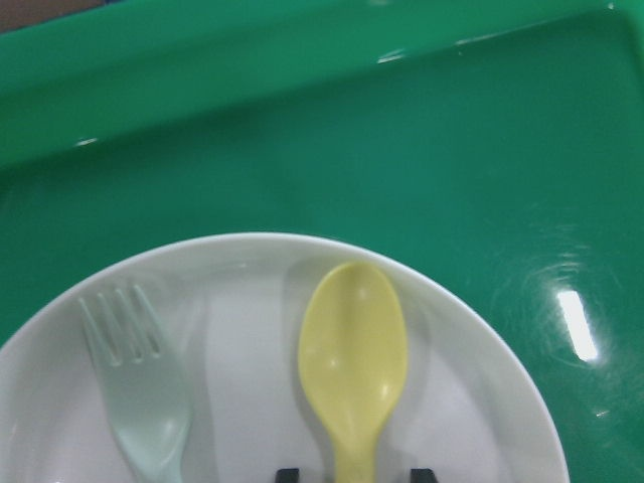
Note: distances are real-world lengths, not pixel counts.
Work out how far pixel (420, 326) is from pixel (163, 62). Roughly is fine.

0.11 meters

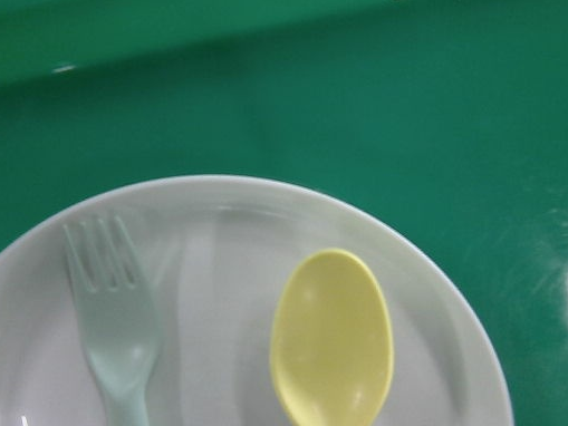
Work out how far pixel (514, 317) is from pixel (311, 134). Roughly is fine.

0.09 meters

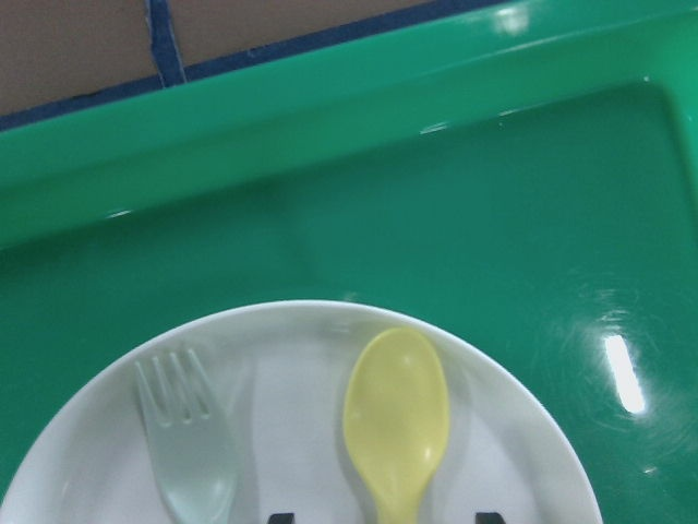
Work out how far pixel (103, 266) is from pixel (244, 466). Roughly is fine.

0.08 meters

